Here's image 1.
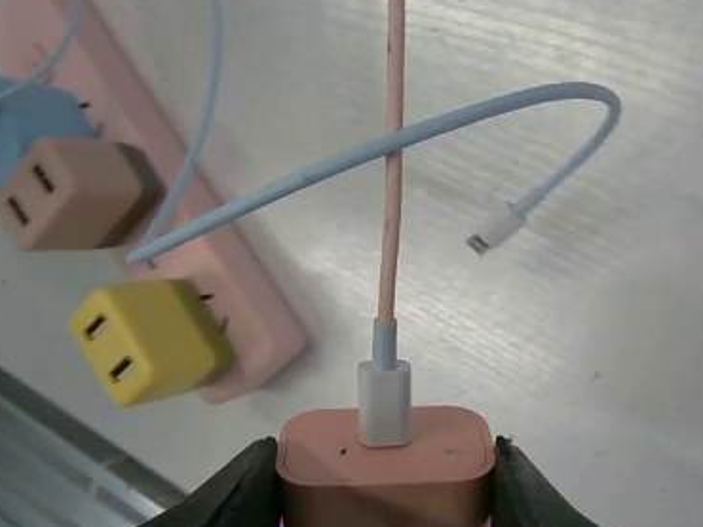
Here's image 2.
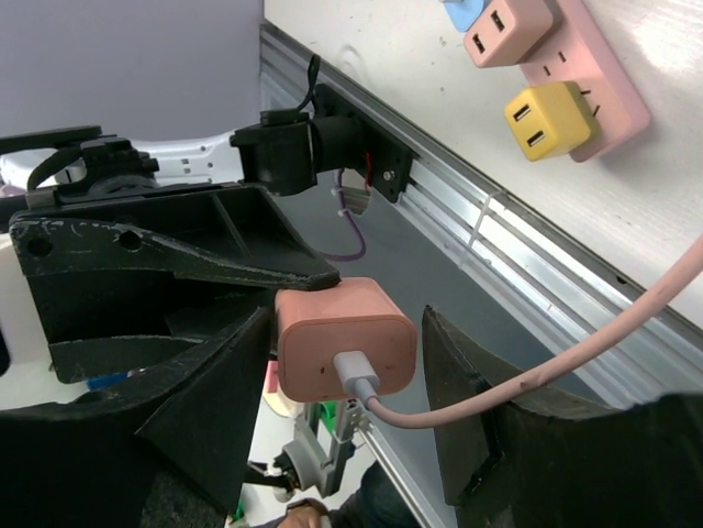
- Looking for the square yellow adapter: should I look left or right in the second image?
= right
